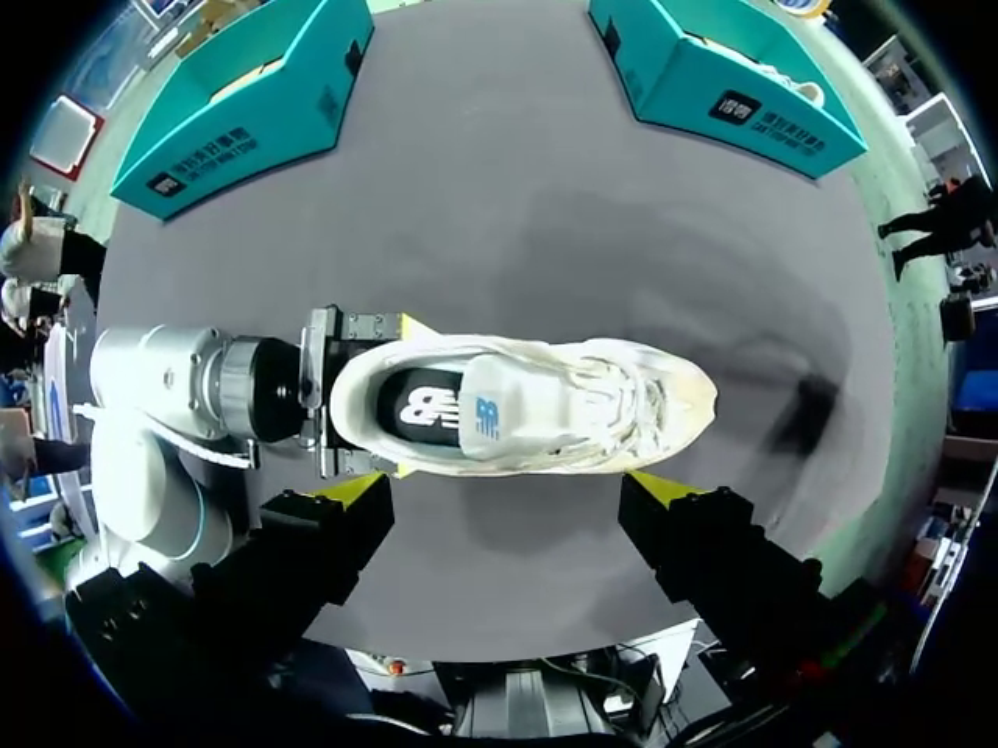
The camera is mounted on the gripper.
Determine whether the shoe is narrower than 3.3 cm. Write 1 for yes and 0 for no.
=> 0
